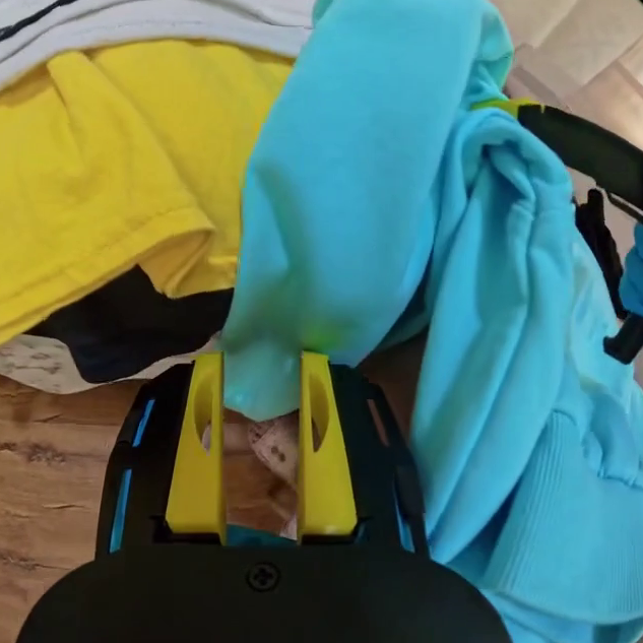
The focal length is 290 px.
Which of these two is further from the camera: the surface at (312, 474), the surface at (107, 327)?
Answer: the surface at (107, 327)
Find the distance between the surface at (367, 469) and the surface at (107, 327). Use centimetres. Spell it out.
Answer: fifteen centimetres
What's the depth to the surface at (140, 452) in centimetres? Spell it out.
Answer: six centimetres
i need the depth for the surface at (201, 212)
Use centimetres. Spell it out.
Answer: ten centimetres
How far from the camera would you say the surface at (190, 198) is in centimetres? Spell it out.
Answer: ten centimetres
